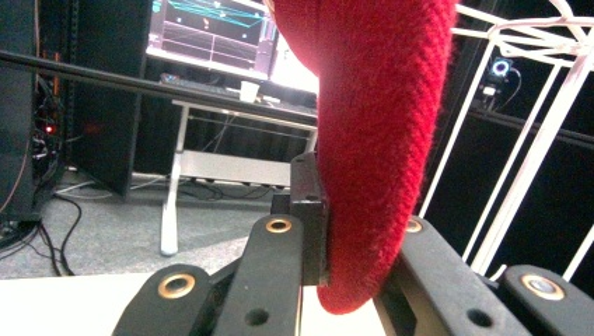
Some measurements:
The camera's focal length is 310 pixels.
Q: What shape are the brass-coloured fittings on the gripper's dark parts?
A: Round, like small rings
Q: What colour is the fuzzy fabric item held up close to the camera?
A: The fuzzy fabric item is red.
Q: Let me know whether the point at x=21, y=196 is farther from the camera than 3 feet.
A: Yes
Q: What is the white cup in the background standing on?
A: The white cup is standing on the desk, near the keyboard.
